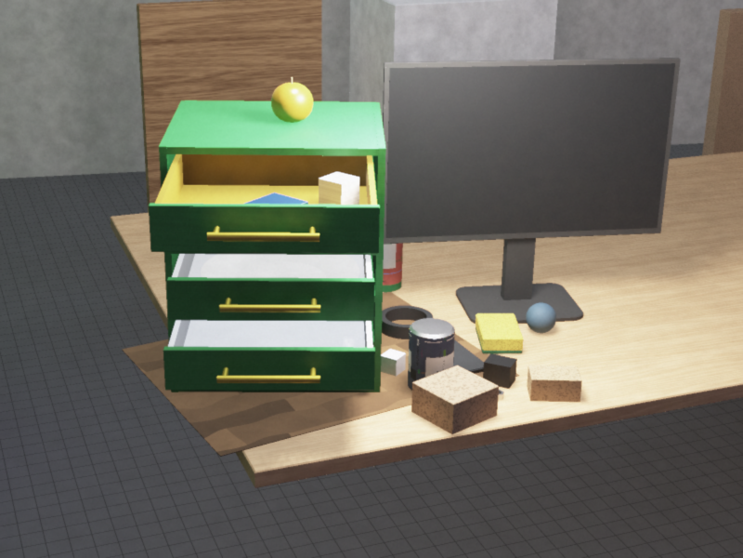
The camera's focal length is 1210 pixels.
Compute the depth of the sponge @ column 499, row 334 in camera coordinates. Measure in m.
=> 2.13
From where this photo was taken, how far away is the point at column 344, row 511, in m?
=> 2.93
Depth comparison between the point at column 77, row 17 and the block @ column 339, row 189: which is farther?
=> point at column 77, row 17
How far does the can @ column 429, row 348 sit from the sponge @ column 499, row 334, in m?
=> 0.23
